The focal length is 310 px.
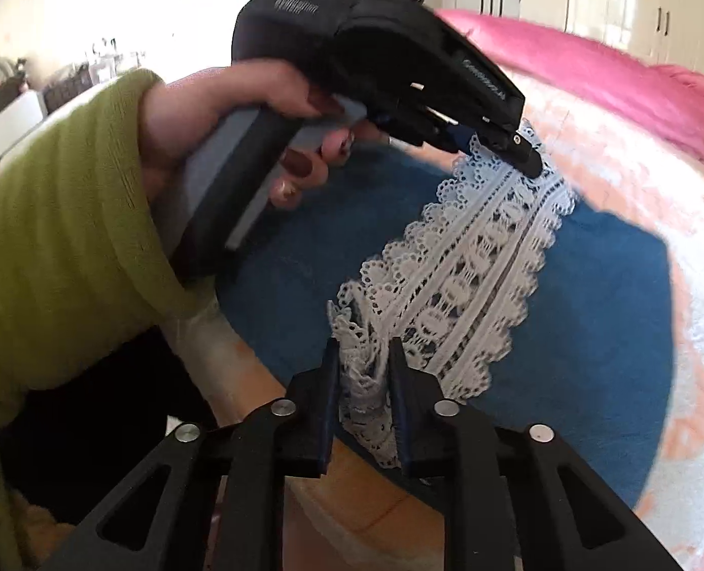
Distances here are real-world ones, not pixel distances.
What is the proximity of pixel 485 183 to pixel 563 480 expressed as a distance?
17.5 cm

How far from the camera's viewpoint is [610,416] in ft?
0.341

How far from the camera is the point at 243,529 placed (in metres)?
0.041

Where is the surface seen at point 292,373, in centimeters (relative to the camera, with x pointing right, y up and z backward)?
(-2.8, -4.1, -14.1)

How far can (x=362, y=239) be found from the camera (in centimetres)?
18.0

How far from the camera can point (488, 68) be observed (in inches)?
3.53

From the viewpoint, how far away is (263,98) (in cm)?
10.2

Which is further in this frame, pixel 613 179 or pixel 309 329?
pixel 613 179

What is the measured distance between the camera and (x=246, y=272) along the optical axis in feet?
0.566

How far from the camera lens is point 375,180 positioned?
0.688 feet

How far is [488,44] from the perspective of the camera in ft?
2.012

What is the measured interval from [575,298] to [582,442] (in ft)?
0.265

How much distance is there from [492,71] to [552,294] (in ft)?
0.388

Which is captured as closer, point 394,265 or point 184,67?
point 394,265

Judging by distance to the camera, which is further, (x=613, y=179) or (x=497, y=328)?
(x=613, y=179)

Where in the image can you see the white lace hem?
(466, 281)

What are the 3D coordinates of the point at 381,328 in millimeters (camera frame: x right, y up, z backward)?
(13, -19, -135)

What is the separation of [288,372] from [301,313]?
3.0cm
